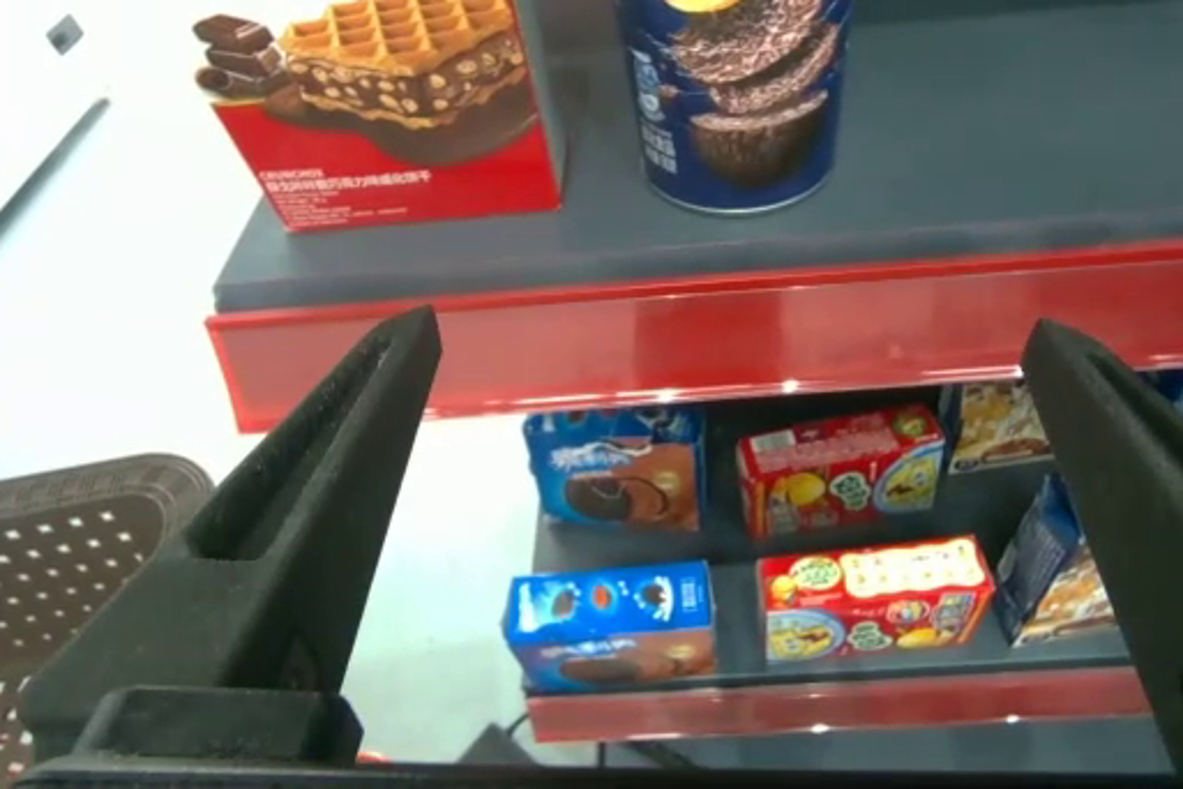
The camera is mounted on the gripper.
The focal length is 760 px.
Would the red carton at [842, 469] appear on the left or right if this photo were shown mirrored?

Left

Suppose the image is mirrored across its vertical midline. Is the red box at [893, 596] then left or right of centre?

Left

